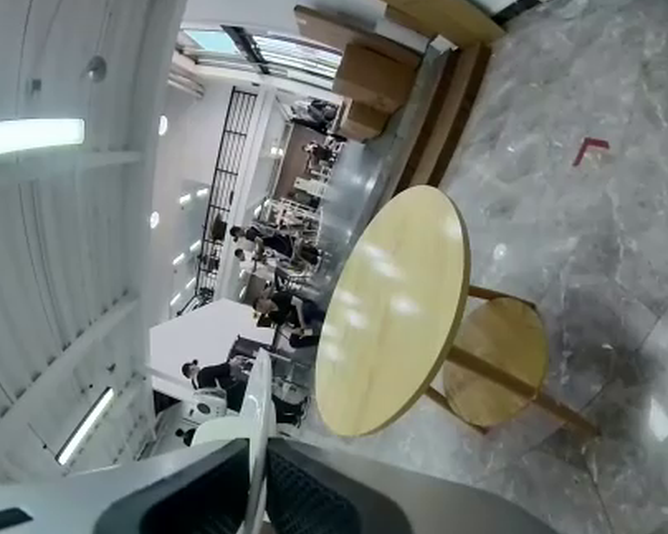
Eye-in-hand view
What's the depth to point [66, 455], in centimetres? 112.8 cm
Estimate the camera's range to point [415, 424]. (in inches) 45.3 in
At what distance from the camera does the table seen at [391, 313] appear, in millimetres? 488 mm
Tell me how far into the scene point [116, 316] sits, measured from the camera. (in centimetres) 229.0 cm
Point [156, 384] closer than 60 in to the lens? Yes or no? No
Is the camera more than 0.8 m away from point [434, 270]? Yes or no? No
